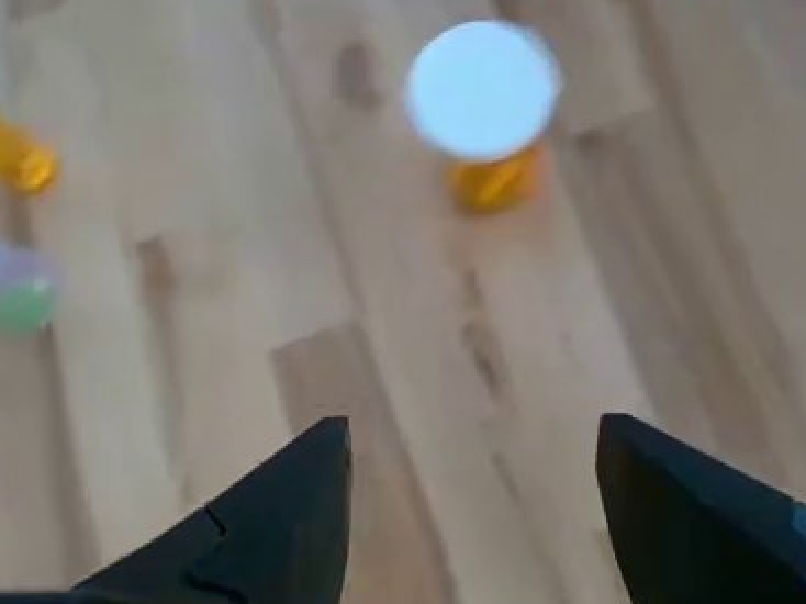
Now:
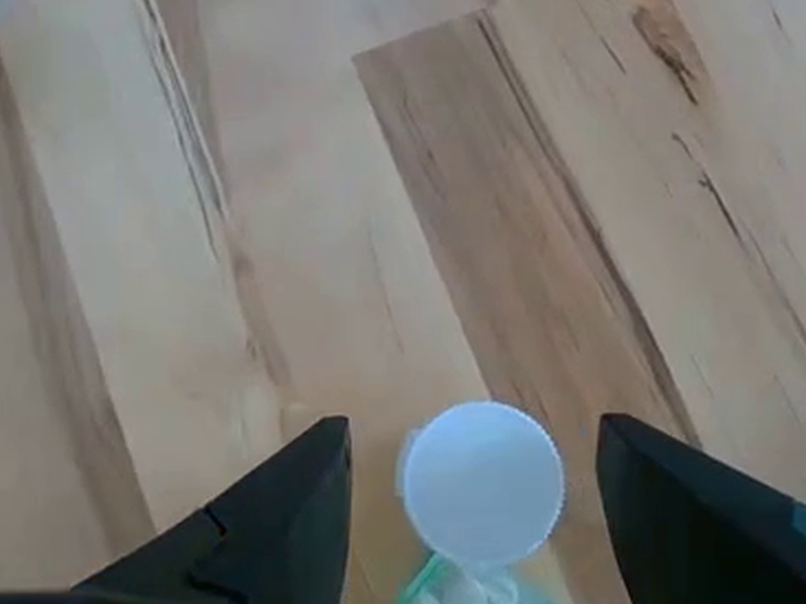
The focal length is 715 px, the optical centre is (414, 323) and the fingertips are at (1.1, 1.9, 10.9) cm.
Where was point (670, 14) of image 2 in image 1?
[487, 327]
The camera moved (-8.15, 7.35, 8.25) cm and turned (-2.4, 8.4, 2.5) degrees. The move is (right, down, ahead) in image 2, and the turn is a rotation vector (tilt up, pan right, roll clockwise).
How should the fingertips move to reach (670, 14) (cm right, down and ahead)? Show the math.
In image 1: (487, 327)
Lens distortion: small
With the camera's turn undone = (487, 327) rotated by (2.4, -8.4, -2.5) degrees = (381, 296)
Shift in x = 381 - 670 = -289 px
Pixels from centre = 381 - 414 = -33 px
Depth = (focal length · move right - pixels from centre · move ahead) / shift = (715 · (-8.15) - (-33) · 8.25) / (-289) = (-5827.25 - (-272.25)) / (-289) = -5555 / (-289) = 19.2 cm
Right of the camera ≈ 7.0 cm
Down from the camera ≈ -8.4 cm
Offset = (right, down, depth) - fingertips = (7.0, -8.4, 19.2) - (1.1, 1.9, 10.9) = (5.9, -10.3, 8.3) cm
Between the fingers? no
